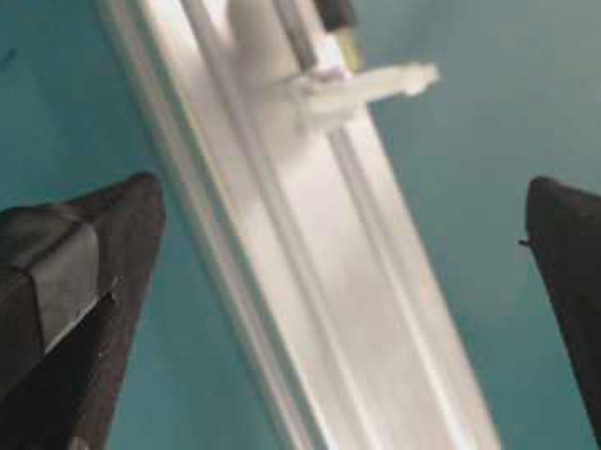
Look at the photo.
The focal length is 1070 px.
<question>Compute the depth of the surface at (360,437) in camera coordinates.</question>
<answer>0.336 m</answer>
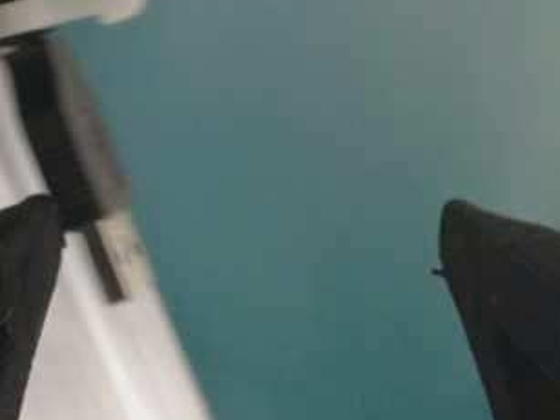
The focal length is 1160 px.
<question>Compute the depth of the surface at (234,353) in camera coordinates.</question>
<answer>0.264 m</answer>
